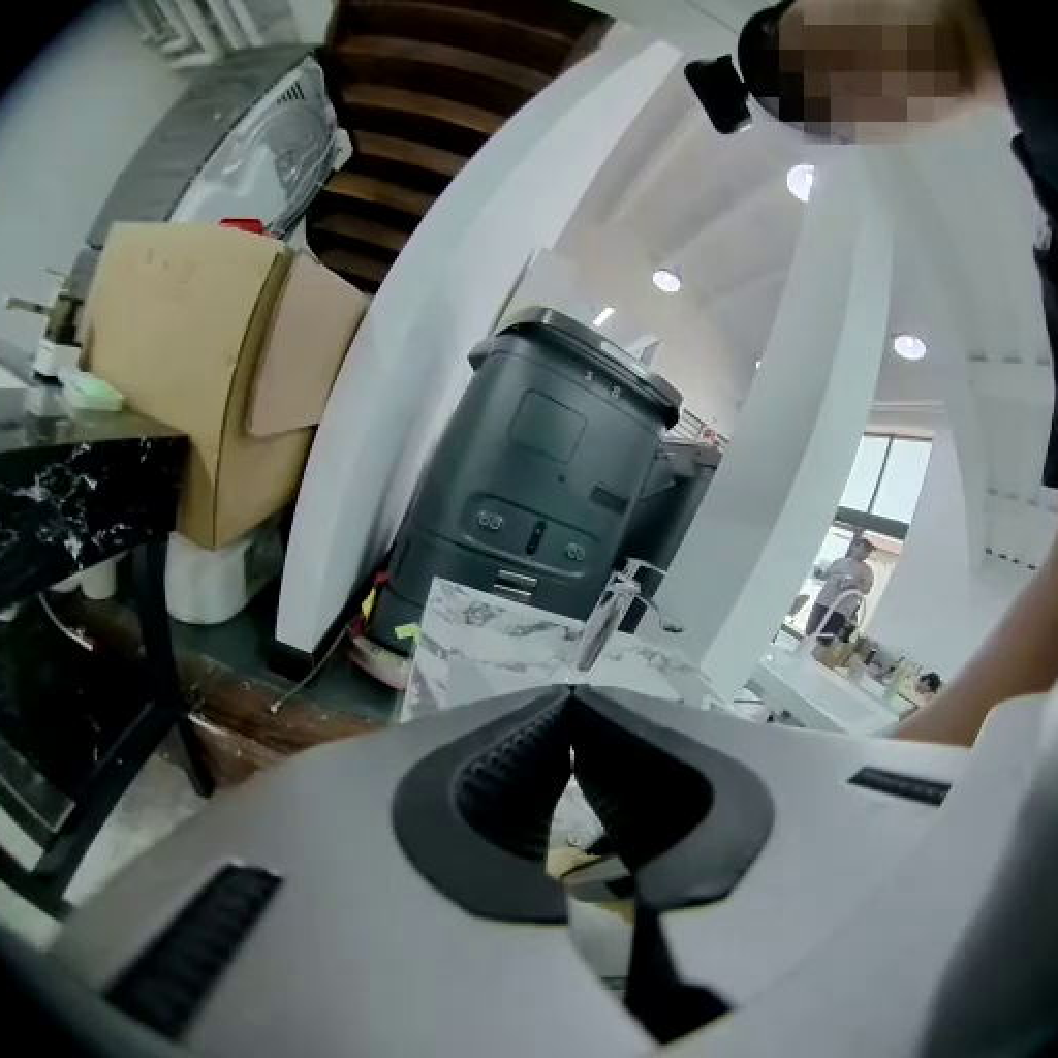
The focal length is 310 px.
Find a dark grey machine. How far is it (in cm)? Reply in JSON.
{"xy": [542, 461], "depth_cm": 70.4}
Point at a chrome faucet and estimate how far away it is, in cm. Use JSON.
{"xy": [620, 594], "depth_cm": 39.9}
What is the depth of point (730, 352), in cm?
467.8
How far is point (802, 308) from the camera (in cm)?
60.8
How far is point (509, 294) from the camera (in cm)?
145.5
